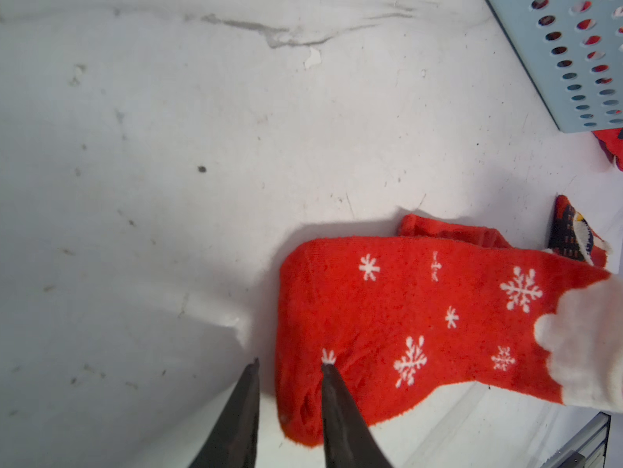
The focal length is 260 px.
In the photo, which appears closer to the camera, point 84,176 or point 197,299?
point 84,176

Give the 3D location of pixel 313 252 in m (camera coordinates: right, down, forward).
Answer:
(0.000, 0.007, 0.103)

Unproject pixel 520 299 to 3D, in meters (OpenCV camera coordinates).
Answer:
(0.112, 0.033, 0.149)

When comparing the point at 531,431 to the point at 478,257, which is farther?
the point at 531,431

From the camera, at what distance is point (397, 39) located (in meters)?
0.134

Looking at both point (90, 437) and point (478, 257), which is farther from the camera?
point (478, 257)

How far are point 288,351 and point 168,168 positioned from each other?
0.073 metres

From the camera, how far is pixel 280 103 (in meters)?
0.100

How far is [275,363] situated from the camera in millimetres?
103

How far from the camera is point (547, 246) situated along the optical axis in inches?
11.20

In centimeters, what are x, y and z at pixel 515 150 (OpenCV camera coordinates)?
(16.4, -6.4, 22.3)

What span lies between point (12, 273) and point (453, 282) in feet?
0.539

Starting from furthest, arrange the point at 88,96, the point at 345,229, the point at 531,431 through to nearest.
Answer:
the point at 531,431 > the point at 345,229 > the point at 88,96

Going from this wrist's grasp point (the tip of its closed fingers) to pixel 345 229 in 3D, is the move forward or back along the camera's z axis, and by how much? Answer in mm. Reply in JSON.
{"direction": "forward", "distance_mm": 28}

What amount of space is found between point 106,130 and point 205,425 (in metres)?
0.097

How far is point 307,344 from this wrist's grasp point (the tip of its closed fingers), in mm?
12

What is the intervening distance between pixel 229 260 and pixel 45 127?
6.0cm

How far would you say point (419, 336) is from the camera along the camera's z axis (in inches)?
4.93

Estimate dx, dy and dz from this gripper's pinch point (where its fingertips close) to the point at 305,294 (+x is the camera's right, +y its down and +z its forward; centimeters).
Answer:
(0.3, -2.8, 0.5)

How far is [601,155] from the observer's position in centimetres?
37.9

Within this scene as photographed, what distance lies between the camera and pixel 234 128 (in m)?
0.091

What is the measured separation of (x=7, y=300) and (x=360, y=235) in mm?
122

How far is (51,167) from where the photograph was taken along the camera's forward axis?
0.064m

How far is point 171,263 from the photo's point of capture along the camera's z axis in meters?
0.082

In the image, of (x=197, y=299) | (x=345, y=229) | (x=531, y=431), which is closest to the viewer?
(x=197, y=299)

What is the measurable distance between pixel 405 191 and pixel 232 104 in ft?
0.326

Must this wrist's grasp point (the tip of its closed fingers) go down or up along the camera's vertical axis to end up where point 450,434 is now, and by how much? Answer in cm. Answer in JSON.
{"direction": "down", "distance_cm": 8.4}
